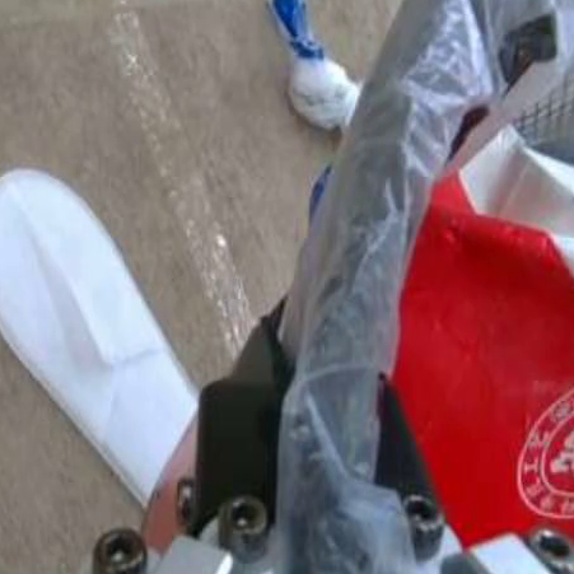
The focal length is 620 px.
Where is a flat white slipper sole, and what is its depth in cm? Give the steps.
Pixel: (74, 322)
Edge pixels: (28, 371), (139, 292)
Apparent size = √((139 − 28)² + (371 − 292)²) = 136 px
Real size ≈ 10.5 cm
Depth = focal length × real size / apparent size = 620 × 10.5 / 136 = 47.9 cm
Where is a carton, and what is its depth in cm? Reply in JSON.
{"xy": [563, 424], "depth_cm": 15.4}
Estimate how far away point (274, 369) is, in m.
0.12
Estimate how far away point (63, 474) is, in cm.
45.2
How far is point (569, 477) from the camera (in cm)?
15.6
